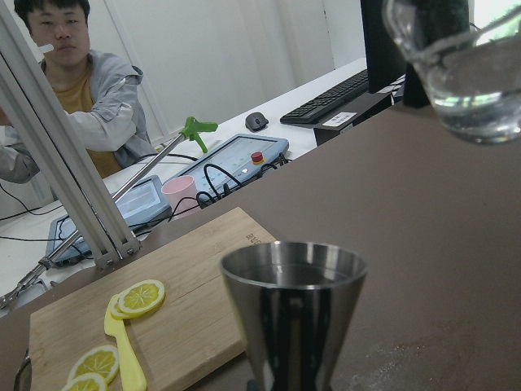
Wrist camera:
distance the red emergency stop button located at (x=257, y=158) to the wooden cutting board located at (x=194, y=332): 0.578 meters
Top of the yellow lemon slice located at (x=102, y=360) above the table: 0.023 meters
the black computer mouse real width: 0.064 meters
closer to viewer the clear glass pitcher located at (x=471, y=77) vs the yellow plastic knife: The clear glass pitcher
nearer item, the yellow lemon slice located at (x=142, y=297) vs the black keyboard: The yellow lemon slice
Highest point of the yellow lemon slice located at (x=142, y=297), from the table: 0.028 meters
